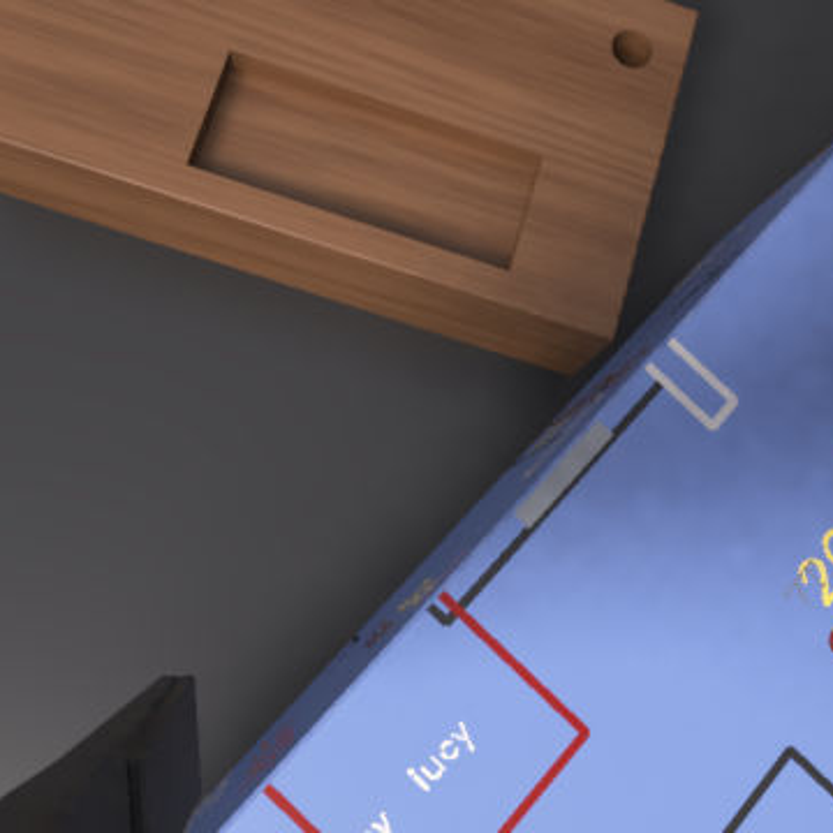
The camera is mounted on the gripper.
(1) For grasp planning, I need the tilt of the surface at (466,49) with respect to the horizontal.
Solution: 0 degrees
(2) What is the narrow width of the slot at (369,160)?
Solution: 2.9 cm
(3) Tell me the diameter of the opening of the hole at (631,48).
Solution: 1.0 cm
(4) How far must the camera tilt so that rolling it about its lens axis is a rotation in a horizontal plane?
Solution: 12 degrees
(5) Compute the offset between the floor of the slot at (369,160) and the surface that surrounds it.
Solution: 0.7 cm
